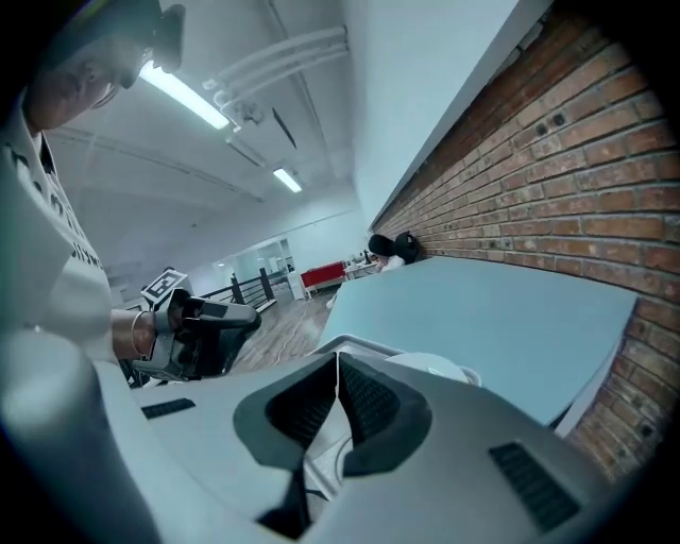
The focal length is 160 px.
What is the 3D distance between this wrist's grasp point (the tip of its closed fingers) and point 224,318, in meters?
0.170

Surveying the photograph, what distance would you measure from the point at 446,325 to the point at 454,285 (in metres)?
0.294

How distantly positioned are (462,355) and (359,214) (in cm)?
454.0

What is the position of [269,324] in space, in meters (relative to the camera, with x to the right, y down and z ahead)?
(-1.449, 1.003, 3.119)

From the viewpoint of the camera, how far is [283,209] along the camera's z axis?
14.683ft

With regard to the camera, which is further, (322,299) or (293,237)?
(293,237)

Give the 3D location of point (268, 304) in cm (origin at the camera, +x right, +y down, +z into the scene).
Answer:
(-216.3, 85.9, 464.8)

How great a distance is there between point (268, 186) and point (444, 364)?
4.930 metres

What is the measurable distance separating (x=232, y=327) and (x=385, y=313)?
45.7 centimetres

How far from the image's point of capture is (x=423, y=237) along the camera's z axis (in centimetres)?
138.0

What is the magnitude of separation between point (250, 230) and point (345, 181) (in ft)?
10.753

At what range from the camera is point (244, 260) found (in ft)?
15.764

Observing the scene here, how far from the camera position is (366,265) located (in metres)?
2.037

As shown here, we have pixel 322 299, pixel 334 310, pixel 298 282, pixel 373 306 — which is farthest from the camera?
pixel 298 282

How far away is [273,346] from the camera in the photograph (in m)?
2.149

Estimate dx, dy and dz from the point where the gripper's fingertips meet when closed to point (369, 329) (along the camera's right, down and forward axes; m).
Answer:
(0.096, 0.106, 0.353)

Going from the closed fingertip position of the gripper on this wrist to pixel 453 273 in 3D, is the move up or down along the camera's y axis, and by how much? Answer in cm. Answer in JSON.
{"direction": "up", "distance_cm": 6.6}

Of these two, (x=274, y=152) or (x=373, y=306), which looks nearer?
(x=373, y=306)

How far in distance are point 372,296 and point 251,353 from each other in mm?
2233

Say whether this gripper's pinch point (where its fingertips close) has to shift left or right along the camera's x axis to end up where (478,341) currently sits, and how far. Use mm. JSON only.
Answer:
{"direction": "right", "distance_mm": 286}

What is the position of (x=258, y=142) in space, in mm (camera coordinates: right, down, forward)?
(-1141, -1895, 1758)

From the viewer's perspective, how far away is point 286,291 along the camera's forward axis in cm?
507.2

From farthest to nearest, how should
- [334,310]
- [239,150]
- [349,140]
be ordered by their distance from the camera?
[349,140] > [239,150] > [334,310]

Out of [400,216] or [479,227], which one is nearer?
[479,227]

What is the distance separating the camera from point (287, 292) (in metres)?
5.070

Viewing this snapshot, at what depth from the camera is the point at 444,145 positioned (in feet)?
2.136

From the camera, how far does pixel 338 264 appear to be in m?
4.033
